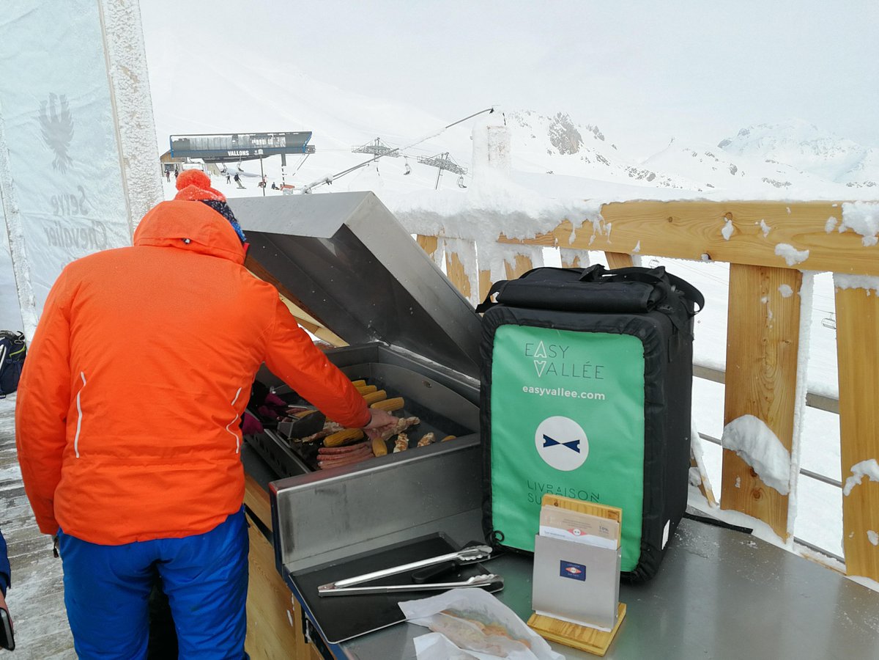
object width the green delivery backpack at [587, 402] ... 0.36 meters
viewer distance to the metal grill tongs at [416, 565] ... 1.32 meters
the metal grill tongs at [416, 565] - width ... 0.05 meters
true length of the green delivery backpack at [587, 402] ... 0.54 meters
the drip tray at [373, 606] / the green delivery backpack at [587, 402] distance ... 0.51 meters
